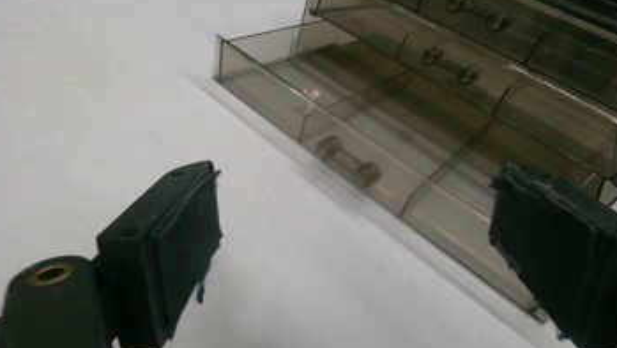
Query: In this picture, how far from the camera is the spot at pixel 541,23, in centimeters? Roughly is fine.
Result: approximately 19 cm
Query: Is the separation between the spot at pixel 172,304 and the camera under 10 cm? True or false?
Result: true
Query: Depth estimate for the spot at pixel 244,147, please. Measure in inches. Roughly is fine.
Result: approximately 8 in
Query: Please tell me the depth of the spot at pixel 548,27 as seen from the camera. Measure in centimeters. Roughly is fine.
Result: approximately 19 cm
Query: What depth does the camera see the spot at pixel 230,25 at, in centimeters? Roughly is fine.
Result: approximately 32 cm
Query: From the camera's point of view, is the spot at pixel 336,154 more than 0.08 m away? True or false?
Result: true
